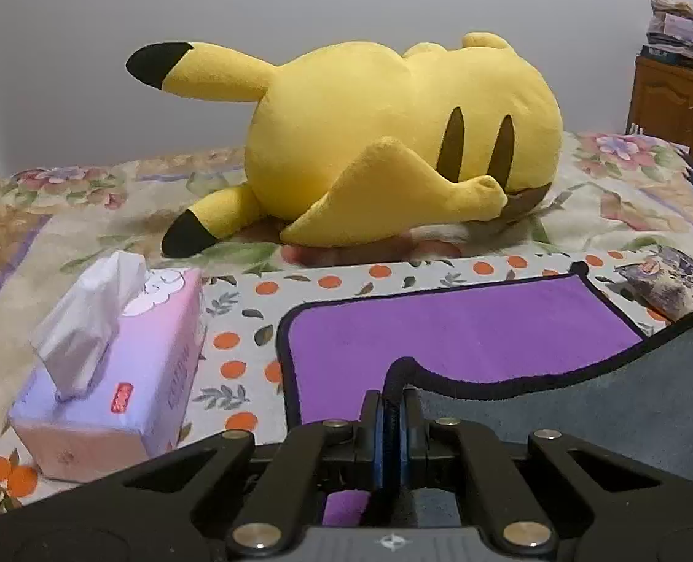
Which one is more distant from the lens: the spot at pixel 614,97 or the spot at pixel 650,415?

The spot at pixel 614,97.

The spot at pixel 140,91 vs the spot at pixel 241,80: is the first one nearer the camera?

No.

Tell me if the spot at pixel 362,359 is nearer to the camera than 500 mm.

Yes.

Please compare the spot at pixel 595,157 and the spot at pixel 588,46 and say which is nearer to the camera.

The spot at pixel 595,157.

